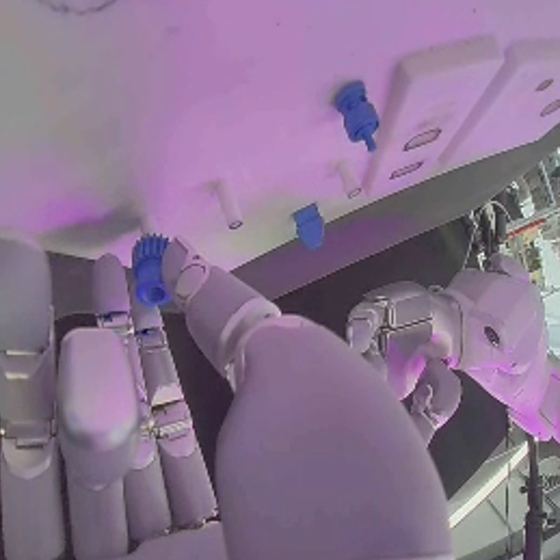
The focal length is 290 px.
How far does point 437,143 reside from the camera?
173 mm

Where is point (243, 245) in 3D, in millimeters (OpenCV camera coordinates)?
(-30, -23, 239)

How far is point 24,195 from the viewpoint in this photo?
0.239 ft

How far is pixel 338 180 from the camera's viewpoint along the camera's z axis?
0.652 feet

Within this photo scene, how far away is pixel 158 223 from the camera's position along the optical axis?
0.144 metres

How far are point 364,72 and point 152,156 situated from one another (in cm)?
8.5

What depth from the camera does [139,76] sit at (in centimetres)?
6.7

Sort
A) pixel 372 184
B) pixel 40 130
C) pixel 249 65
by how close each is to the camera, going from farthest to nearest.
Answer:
1. pixel 372 184
2. pixel 249 65
3. pixel 40 130

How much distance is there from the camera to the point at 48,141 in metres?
0.064

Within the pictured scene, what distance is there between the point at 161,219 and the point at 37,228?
0.202 ft

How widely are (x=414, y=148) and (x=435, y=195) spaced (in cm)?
21.6

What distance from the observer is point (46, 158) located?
0.225 ft

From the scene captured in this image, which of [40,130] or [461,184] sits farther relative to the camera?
[461,184]

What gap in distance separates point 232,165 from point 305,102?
4.0 cm

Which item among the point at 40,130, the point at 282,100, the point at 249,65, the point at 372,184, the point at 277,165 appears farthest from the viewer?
the point at 372,184

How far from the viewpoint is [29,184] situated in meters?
0.071

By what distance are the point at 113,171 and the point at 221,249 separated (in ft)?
0.438

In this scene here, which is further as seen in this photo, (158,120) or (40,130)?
(158,120)

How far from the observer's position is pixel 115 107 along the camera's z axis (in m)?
0.071

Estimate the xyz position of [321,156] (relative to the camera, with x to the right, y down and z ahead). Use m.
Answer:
(0.023, -0.054, 0.157)

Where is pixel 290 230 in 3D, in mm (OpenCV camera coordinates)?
(10, -35, 257)

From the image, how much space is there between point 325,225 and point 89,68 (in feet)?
0.825

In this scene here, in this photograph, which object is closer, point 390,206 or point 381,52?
point 381,52
